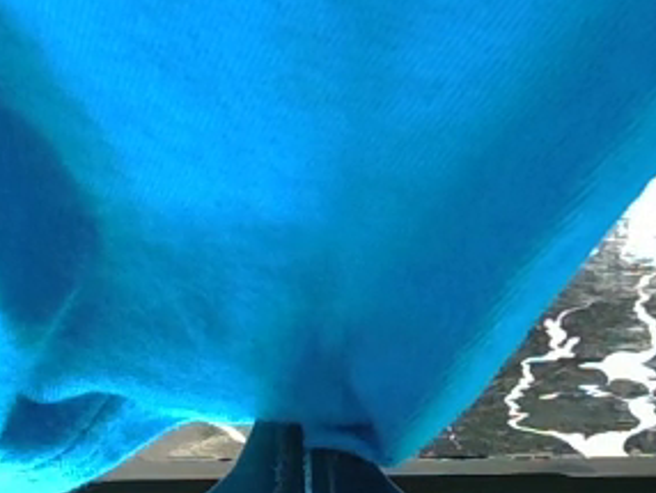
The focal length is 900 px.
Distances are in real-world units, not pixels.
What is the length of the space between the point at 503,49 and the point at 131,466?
167mm

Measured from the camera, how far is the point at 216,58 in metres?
0.086

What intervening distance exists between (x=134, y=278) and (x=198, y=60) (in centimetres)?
3.6

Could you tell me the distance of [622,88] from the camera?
0.083 metres

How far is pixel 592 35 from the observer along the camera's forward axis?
0.080 meters

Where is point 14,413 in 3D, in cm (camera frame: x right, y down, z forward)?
(-4.3, 2.3, 12.2)

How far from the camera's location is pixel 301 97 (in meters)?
0.088

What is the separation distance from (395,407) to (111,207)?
48 mm

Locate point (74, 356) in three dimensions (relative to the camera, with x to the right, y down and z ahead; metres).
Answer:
(-0.034, 0.015, 0.119)

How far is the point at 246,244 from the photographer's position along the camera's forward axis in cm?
10.6

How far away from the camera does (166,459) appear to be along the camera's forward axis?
0.211 metres

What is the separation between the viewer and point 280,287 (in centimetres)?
11.2

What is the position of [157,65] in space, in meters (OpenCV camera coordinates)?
(-0.016, -0.017, 0.087)

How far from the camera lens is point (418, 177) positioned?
0.312 ft

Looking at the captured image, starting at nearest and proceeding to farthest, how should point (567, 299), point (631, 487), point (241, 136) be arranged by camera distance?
point (241, 136) < point (567, 299) < point (631, 487)

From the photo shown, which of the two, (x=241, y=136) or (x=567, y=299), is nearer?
(x=241, y=136)

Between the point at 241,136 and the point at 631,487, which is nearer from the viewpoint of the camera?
the point at 241,136

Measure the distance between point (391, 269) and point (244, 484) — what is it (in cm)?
3.1

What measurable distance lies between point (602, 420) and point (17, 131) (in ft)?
0.327

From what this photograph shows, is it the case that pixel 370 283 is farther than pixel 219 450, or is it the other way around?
pixel 219 450

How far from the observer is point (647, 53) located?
0.080m

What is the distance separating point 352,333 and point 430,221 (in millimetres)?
23

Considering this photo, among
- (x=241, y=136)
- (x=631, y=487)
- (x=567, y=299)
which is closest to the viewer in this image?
(x=241, y=136)
